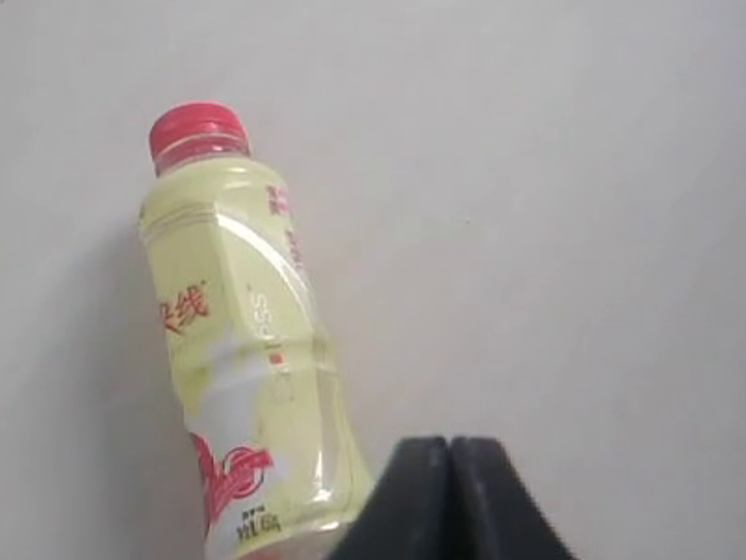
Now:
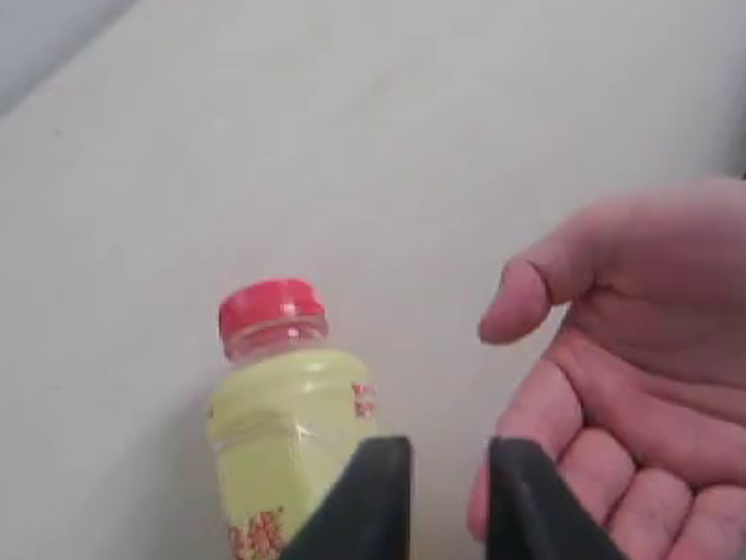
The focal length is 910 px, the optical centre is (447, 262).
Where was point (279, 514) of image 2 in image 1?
[202, 286]
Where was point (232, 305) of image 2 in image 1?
[162, 124]
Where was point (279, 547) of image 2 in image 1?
[202, 312]
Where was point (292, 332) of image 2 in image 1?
[215, 148]
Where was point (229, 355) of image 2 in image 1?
[159, 170]
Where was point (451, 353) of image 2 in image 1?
[365, 183]
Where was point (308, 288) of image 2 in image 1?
[231, 114]
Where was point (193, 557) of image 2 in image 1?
[133, 356]
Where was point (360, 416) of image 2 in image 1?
[275, 213]
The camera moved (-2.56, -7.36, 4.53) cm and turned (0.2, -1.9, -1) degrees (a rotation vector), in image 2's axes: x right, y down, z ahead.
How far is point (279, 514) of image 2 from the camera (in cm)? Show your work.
Same point in image 1: (202, 286)
Lens distortion: small
With the camera's turn undone = (202, 286) rotated by (-0.2, 1.9, 1) degrees = (234, 285)
Disparity in y = 285 - 514 = -229 px
Pixels from centre = 285 - 262 = 23 px
Depth = (focal length · move down - pixels from centre · move ahead) / disparity = (910 · (-7.36) - 23 · 4.53) / (-229) = (-6697.6 - 104.19) / (-229) = -6801.79 / (-229) = 29.7 cm
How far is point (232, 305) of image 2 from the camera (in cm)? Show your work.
Same point in image 1: (162, 124)
Lens distortion: small
With the camera's turn undone = (162, 124) rotated by (-0.2, 1.9, 1) degrees = (197, 124)
Disparity in y = 124 - 305 = -181 px
Pixels from centre = 124 - 262 = -138 px
Depth = (focal length · move down - pixels from centre · move ahead) / disparity = (910 · (-7.36) - (-138) · 4.53) / (-181) = (-6697.6 - (-625.14)) / (-181) = -6072.46 / (-181) = 33.5 cm
